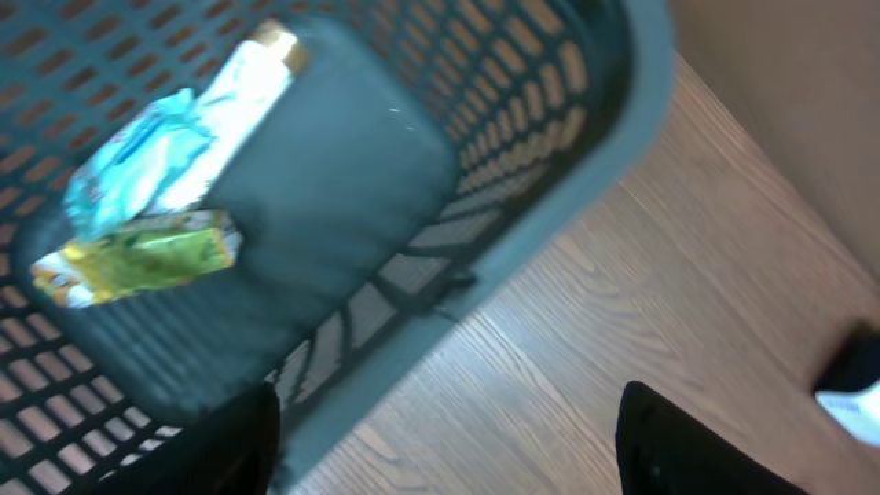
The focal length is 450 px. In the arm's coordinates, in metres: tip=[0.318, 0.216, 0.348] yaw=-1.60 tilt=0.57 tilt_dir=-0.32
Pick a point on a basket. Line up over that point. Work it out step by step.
Basket: pixel (605, 138)
Spot straight below the gripper: (401, 351)
Gap right in the image ≈ 0.084 m
Gap up in the image ≈ 0.090 m
Image right, in the arm's axes = (cos(yaw), sin(yaw)) = (cos(-1.60), sin(-1.60)) = (-0.029, -1.000)
Image up, in the arm's axes = (-sin(yaw), cos(yaw)) = (1.000, -0.029)
Move = gap right × image right + gap up × image up = 0.084 × (-0.029, -1.000) + 0.090 × (1.000, -0.029) = (0.088, -0.087) m
Target = tip + move = (0.318, 0.216) + (0.088, -0.087) = (0.406, 0.129) m
Length of the move = √(0.088² + (-0.087)²) = 0.124 m
Lined up to begin with (within 0.02 m)? 0.124 ≥ 0.02, so no
